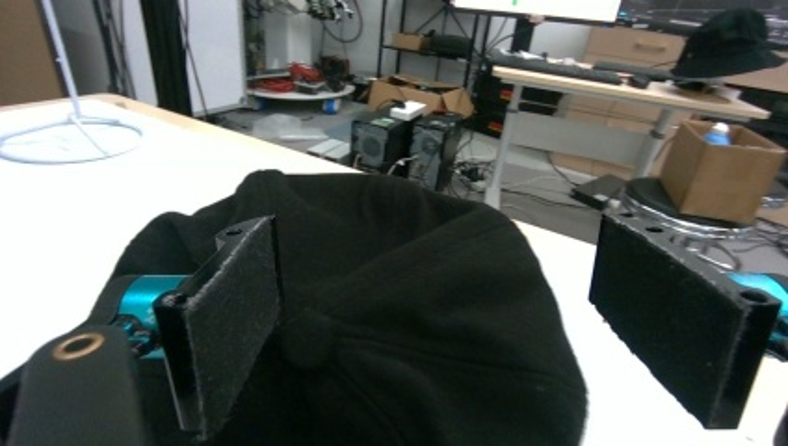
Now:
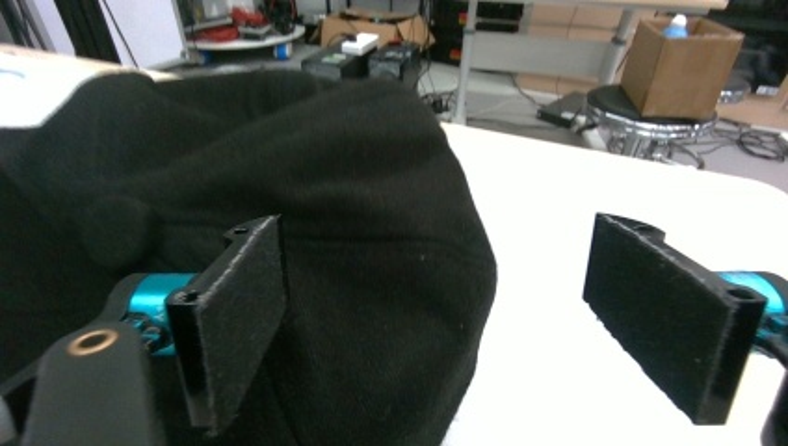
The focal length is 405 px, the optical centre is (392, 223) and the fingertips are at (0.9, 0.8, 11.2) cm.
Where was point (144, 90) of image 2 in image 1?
[282, 187]
